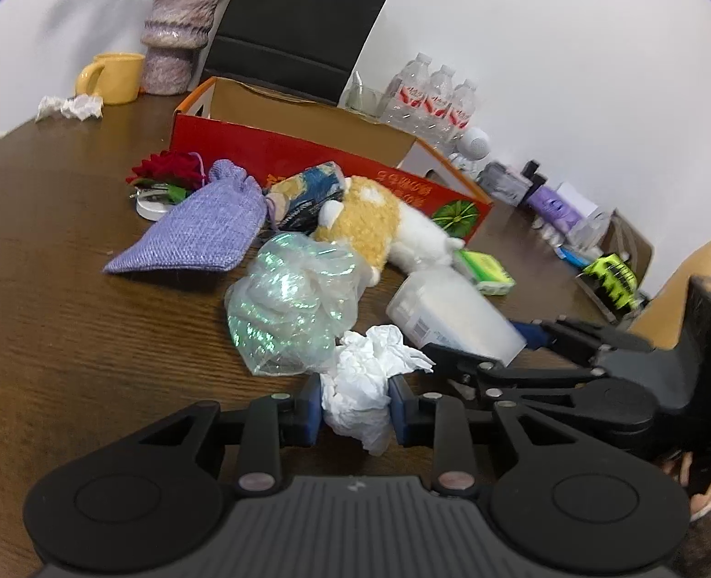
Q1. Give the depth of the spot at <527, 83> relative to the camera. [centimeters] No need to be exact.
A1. 67

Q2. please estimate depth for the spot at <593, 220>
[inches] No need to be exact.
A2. 27

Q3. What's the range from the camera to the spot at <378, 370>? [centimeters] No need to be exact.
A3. 15

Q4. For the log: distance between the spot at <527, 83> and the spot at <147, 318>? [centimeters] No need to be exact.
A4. 92

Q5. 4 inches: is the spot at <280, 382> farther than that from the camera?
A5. yes

